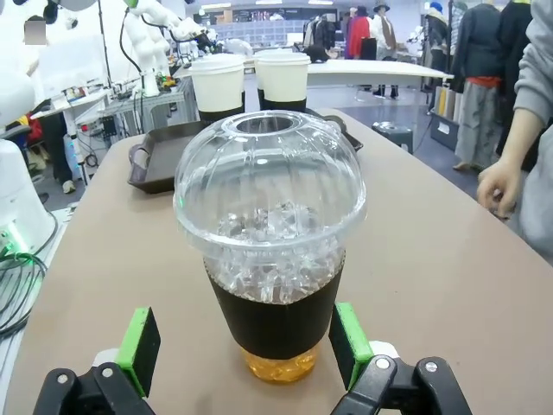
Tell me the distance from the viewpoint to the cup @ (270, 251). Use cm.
11.4 cm
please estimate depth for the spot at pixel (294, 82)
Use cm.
48.7 cm
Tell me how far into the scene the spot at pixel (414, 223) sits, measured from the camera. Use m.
0.362 m
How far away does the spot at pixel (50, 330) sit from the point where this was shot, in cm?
23.8 cm
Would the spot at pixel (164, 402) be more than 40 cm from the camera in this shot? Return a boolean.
False
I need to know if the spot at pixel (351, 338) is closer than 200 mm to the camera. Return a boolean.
True
